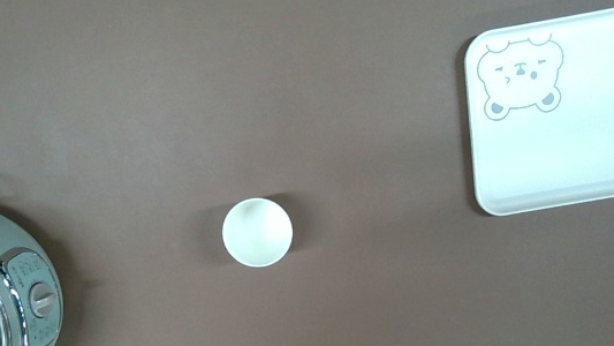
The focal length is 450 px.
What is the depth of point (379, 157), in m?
0.557
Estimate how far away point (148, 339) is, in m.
0.606
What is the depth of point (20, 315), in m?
0.484
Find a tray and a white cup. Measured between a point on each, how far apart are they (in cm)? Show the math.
Tray: pixel (553, 84), depth ≈ 53.6 cm
White cup: pixel (256, 228), depth ≈ 49.2 cm
Gap across the image ≈ 39.9 cm
Depth gap = 53.6 − 49.2 = 4.4 cm
Straight-line distance = √(gap across the image² + depth gap²) = √(39.9² + 4.4²) = 40.1 cm
